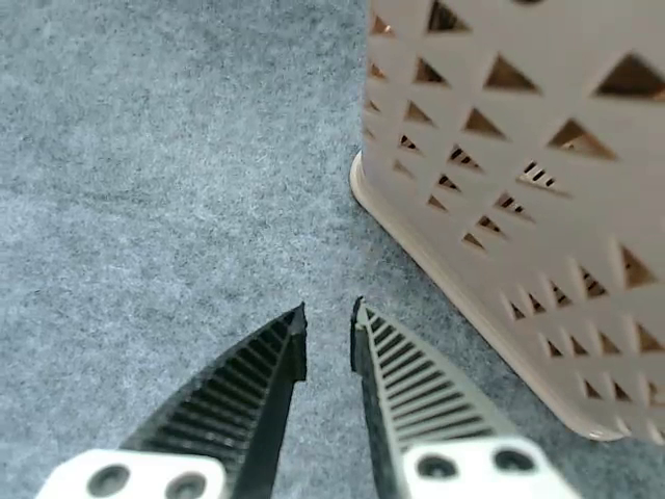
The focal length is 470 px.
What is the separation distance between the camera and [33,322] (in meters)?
0.182

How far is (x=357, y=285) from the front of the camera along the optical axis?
7.17 inches

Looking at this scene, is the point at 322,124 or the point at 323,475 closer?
the point at 323,475

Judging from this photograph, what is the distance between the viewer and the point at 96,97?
0.682 ft

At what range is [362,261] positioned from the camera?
0.185 metres

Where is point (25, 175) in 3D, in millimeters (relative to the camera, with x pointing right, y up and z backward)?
(-129, 31, -199)

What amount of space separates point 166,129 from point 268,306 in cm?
9.0

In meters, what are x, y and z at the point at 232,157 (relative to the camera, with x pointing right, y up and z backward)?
(-0.042, 0.039, -0.198)

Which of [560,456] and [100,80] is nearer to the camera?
[560,456]

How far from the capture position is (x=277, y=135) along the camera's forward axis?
0.657 ft

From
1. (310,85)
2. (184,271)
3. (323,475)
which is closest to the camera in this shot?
(323,475)

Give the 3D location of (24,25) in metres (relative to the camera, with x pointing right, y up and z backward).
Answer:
(-0.145, 0.105, -0.220)

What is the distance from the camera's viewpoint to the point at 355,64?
0.208 meters

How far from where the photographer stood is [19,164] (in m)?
0.200

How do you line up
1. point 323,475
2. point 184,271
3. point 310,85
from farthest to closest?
point 310,85, point 184,271, point 323,475

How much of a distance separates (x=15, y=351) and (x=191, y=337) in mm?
68

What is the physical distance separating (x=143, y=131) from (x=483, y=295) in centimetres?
15.4

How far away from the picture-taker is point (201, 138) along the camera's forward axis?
0.659ft

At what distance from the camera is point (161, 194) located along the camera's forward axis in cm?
19.5

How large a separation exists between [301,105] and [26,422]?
163mm

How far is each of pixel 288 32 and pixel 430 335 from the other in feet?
0.483

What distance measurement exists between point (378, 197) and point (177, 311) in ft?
0.292

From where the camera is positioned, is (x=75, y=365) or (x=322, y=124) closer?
(x=75, y=365)
